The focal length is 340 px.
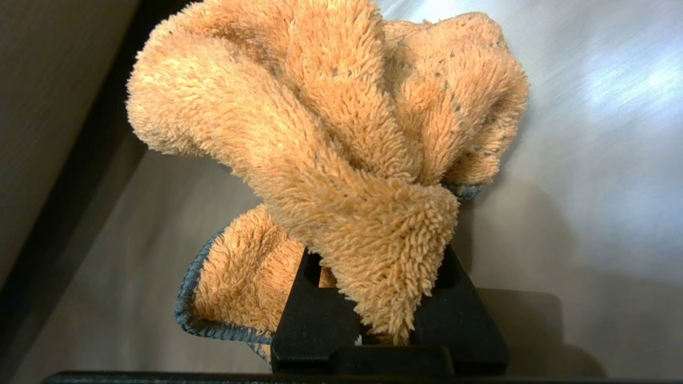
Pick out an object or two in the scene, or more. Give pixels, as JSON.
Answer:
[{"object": "floor", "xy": [587, 159]}]

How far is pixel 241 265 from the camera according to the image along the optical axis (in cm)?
10.9

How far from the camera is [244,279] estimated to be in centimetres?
10.9

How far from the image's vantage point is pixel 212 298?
0.109m
